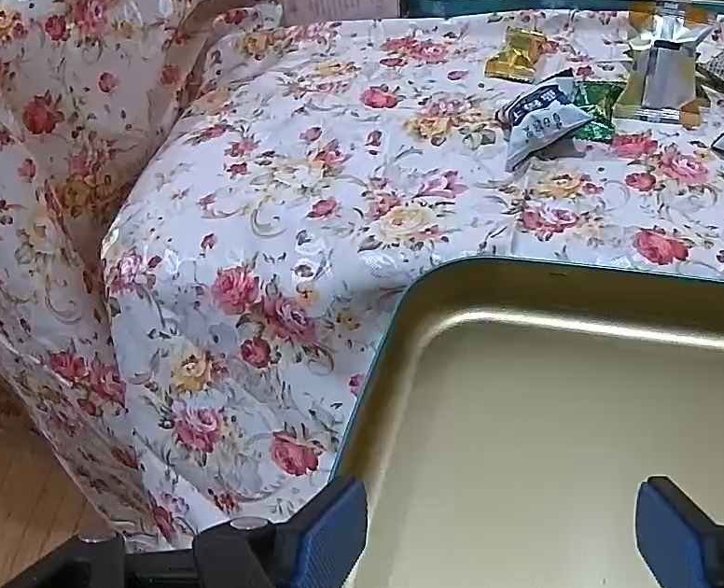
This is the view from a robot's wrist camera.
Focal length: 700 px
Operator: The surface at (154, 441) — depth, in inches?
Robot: Roughly 15.3 in.
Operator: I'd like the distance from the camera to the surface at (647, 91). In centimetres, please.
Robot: Roughly 38.0 cm.
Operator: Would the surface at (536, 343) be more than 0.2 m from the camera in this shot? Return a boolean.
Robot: True
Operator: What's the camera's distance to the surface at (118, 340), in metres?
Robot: The surface at (118, 340) sits about 0.393 m away.
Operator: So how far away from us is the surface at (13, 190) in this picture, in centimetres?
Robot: Roughly 38.0 cm from the viewpoint.
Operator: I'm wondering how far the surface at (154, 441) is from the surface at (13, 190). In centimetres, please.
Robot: 17.1 cm or so.
